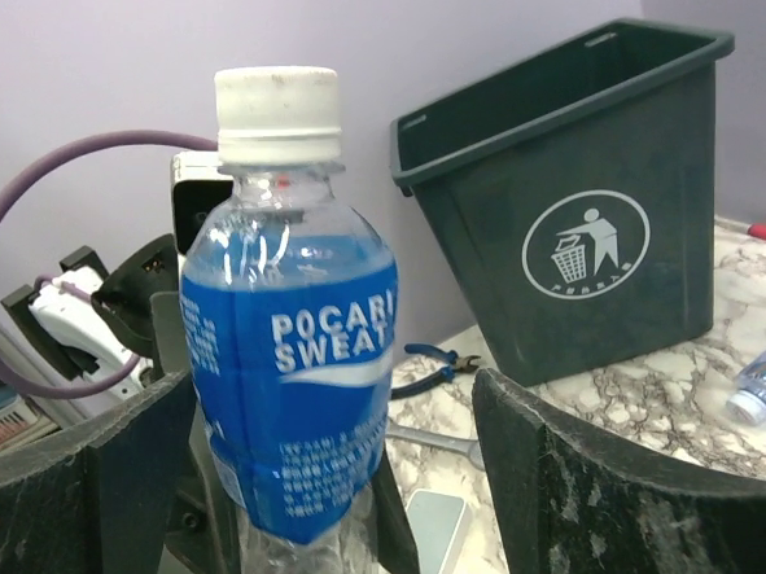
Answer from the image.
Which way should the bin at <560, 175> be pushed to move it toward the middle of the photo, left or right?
left
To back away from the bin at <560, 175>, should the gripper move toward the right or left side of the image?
left
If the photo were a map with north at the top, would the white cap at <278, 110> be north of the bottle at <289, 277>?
yes
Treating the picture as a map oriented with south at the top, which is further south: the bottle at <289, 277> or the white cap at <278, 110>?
the white cap
